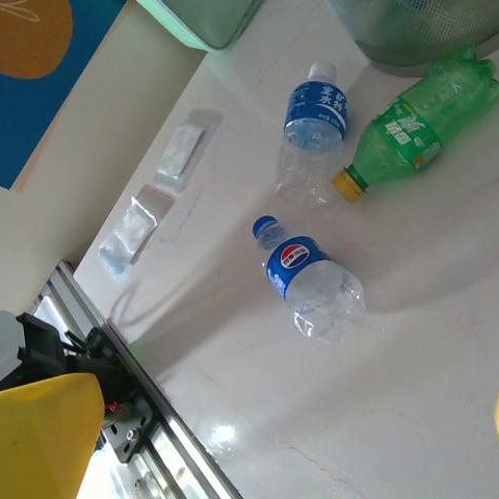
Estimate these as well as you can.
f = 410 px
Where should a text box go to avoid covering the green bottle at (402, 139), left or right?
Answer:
Left.
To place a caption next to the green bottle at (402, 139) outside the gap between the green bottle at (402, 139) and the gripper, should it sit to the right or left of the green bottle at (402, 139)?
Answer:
Right.
